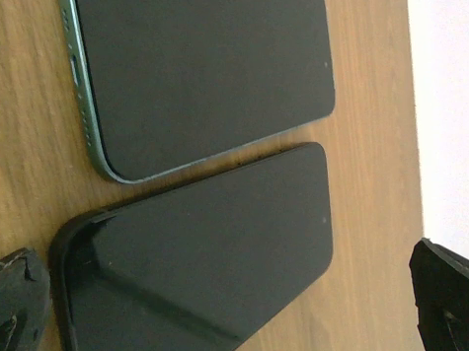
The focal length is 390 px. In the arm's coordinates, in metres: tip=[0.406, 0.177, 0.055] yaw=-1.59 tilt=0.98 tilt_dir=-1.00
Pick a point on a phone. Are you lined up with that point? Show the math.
Phone: at (165, 279)
Going straight down, the gripper lands at: (146, 247)
Error right in the picture ≈ 0.007 m
Error up in the picture ≈ -0.012 m
Picture right, in the arm's axes = (cos(yaw), sin(yaw)) = (cos(-1.59), sin(-1.59)) = (-0.019, -1.000)
Picture up, in the arm's axes = (-sin(yaw), cos(yaw)) = (1.000, -0.019)
Move = error right × picture right + error up × picture up = 0.007 × (-0.019, -1.000) + (-0.012) × (1.000, -0.019) = (-0.012, -0.007) m
New position = tip + move = (0.406, 0.177) + (-0.012, -0.007) = (0.394, 0.170) m
Distance to move = √((-0.012)² + (-0.007)²) = 0.014 m
Lined up (within 0.02 m)? 0.014 < 0.02, so yes
